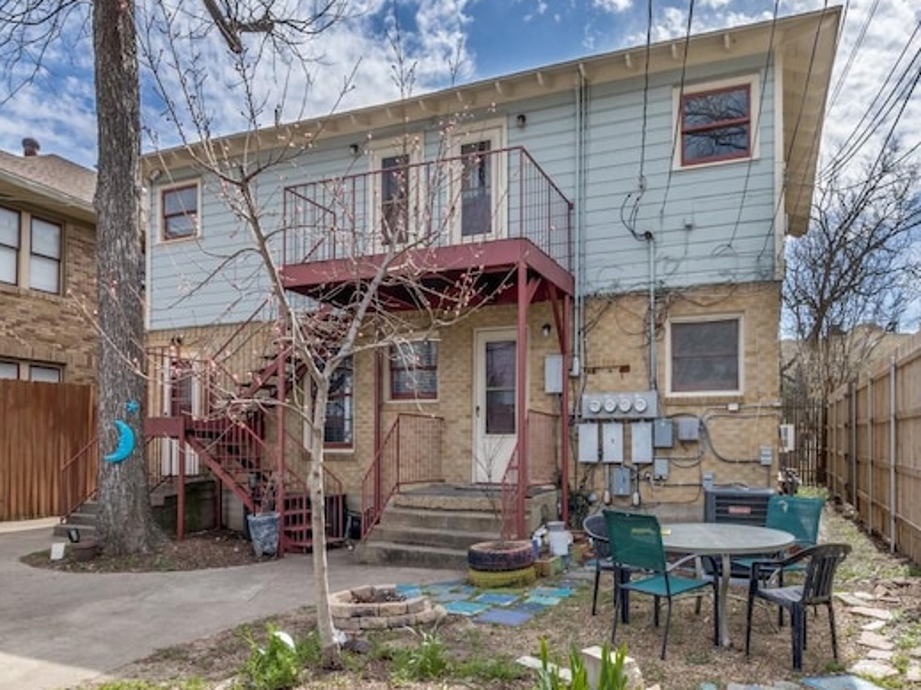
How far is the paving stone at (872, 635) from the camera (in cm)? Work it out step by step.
Endpoints: (857, 643), (892, 643)
Actual size ≈ 26.4 cm
Apparent size = 892 - 857 = 35 px
Focal length ≈ 740 px
Depth = focal length * actual size / apparent size = 740 * 26.4 / 35 = 558.2 cm
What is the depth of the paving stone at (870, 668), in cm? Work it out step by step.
Endpoints: (849, 668), (898, 673)
Actual size ≈ 31.9 cm
Apparent size = sqrt((898 - 849)^2 + (673 - 668)^2) = 49 px
Depth = focal length * actual size / apparent size = 740 * 31.9 / 49 = 481.8 cm
